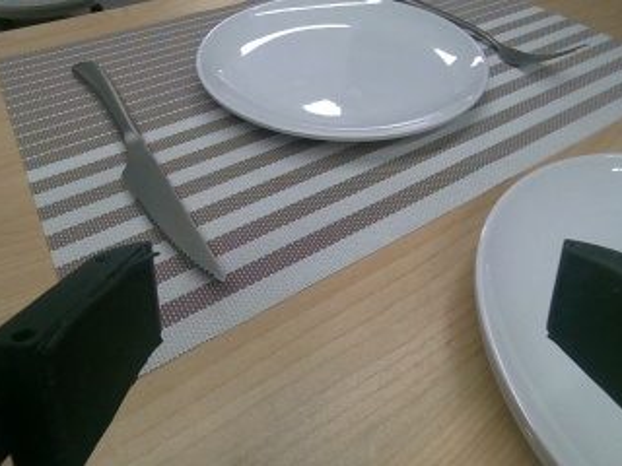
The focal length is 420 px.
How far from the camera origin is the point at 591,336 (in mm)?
84

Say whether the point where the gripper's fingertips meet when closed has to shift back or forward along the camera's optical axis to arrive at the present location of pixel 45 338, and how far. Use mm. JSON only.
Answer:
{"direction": "back", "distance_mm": 55}

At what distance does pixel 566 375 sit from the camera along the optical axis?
0.161 m

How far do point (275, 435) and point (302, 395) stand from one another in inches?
0.68

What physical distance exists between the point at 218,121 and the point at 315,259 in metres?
0.125

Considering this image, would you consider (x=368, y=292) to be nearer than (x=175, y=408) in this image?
No

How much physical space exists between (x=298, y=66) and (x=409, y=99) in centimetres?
8.6

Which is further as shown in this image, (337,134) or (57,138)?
(57,138)

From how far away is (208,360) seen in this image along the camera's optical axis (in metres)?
0.167

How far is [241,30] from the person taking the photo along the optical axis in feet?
1.057

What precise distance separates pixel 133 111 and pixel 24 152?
2.69 inches

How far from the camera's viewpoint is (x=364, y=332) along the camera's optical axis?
17.6 centimetres

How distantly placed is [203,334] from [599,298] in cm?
13.9

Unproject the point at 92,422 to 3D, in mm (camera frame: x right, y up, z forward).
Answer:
(-35, -31, 68)

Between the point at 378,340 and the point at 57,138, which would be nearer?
the point at 378,340

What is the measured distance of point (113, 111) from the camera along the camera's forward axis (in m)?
0.265

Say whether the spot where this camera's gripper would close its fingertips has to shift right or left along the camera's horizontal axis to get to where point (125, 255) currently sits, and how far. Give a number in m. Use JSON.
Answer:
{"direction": "left", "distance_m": 0.045}

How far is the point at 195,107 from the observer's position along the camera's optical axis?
0.279 m

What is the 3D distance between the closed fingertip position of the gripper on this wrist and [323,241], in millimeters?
93

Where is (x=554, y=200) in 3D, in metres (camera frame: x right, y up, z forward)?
(0.119, 0.016, 0.205)

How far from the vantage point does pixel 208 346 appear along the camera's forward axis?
6.71 inches

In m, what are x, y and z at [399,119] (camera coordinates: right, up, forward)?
(0.054, 0.070, 0.258)

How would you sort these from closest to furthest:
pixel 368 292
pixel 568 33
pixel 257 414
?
1. pixel 257 414
2. pixel 368 292
3. pixel 568 33

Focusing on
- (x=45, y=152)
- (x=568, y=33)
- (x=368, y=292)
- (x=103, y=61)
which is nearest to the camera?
(x=368, y=292)

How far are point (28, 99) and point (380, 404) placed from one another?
0.967 ft

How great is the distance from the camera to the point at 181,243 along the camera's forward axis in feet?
0.643

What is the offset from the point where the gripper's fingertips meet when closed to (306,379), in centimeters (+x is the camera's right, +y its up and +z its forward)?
(-1.1, -4.9, 4.9)
